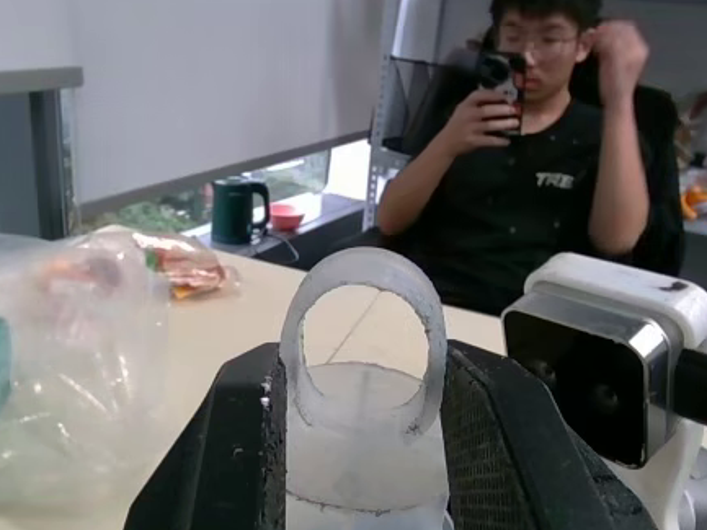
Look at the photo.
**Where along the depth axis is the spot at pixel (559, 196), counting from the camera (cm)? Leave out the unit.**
112.2

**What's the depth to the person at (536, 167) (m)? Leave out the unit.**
1.123

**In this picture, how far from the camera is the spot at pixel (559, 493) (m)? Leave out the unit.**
0.063

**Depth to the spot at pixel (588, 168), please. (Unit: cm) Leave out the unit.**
111.6

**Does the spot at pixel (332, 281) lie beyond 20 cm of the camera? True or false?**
false

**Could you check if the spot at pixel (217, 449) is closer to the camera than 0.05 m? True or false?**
false

